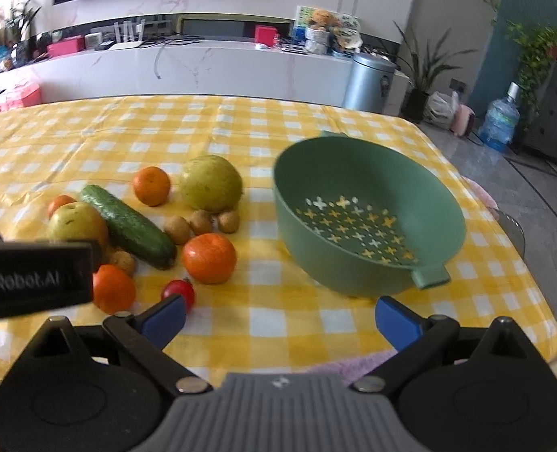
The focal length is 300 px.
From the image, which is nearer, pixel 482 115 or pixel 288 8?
pixel 288 8

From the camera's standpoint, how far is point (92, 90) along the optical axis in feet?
4.804

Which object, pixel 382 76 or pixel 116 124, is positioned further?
pixel 382 76

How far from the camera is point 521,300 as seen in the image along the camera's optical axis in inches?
11.38

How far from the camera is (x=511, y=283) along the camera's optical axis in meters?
0.310

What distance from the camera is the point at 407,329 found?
0.097m

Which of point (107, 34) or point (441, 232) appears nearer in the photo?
point (441, 232)

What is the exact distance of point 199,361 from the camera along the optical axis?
209 millimetres

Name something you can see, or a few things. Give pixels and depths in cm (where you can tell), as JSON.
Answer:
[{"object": "bowl", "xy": [367, 213], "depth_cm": 36.5}, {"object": "tomato", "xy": [179, 291]}]

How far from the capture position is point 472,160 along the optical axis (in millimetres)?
1618

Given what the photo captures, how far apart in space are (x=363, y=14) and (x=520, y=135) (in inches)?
65.25

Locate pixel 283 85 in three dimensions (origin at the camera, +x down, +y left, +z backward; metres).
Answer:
(-0.821, -0.029, -1.638)

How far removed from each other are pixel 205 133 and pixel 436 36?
2077mm

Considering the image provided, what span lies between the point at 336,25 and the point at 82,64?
5.189 feet

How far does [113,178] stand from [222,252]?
215mm

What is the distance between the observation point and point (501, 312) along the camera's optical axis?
0.273 meters

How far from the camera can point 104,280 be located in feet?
0.670

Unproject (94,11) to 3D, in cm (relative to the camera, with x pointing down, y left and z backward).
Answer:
(-139.8, 120.7, -131.4)
